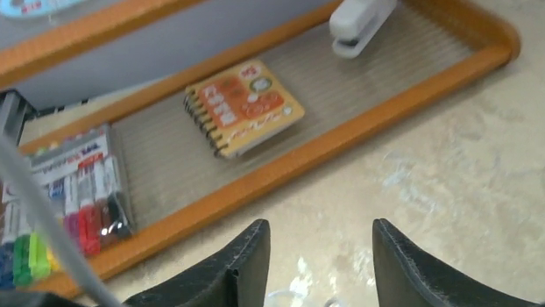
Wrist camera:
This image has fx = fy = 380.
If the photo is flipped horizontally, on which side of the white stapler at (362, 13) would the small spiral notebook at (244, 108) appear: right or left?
Right
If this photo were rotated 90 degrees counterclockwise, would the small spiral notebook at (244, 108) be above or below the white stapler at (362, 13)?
Below
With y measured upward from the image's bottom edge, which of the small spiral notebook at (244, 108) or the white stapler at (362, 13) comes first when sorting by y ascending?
The small spiral notebook
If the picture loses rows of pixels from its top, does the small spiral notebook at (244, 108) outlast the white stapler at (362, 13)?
Yes
